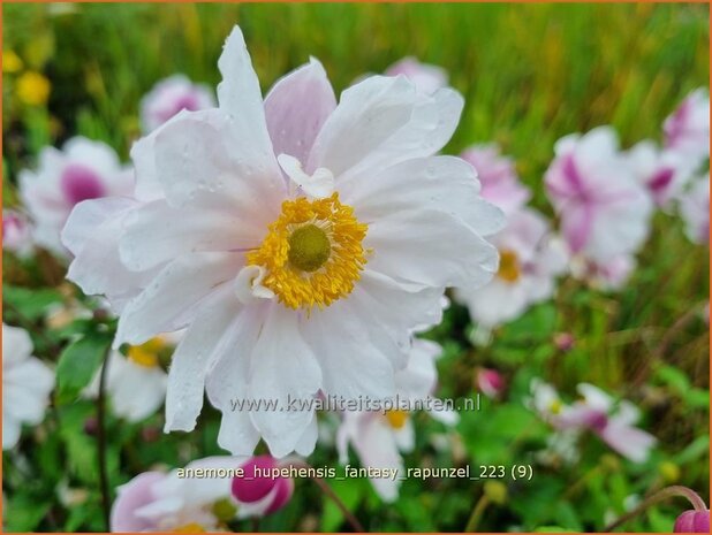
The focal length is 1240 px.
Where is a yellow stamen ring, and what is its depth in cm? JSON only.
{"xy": [312, 252], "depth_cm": 25.0}
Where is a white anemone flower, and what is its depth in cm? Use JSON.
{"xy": [288, 245], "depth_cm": 24.7}
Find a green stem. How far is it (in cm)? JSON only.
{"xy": [101, 443], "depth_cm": 30.1}
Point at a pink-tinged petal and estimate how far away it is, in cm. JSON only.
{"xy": [424, 192], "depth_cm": 25.0}
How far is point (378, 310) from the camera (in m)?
0.25
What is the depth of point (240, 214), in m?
0.25
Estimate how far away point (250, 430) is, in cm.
24.8
